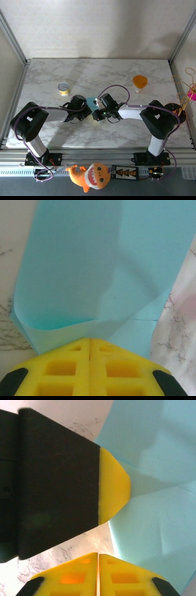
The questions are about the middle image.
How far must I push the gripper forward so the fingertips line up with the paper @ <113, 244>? Approximately 1.3 cm
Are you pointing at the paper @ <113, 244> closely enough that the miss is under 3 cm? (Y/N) N
